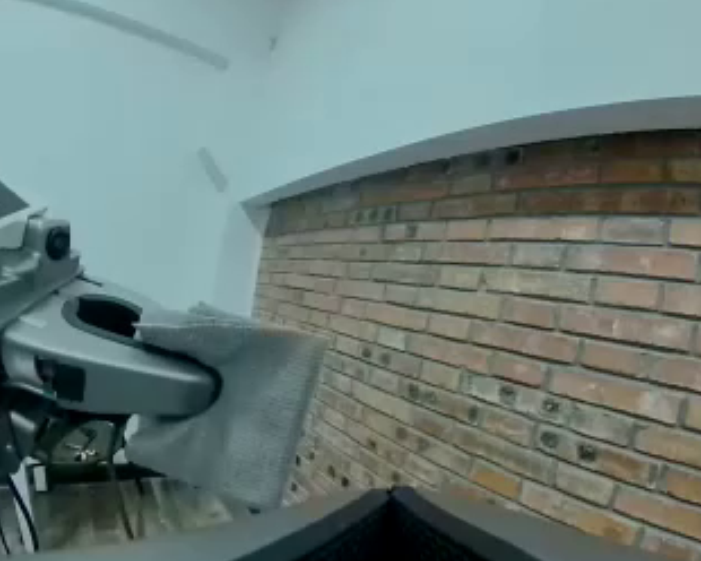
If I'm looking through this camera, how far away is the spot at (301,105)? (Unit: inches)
50.1 in.

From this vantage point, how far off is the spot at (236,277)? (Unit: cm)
162.1 cm.

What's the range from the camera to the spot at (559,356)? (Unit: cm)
55.6 cm.

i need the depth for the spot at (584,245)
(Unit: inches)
22.1 in.

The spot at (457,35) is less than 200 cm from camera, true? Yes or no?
Yes.

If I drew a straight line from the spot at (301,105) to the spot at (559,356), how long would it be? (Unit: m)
1.229 m.

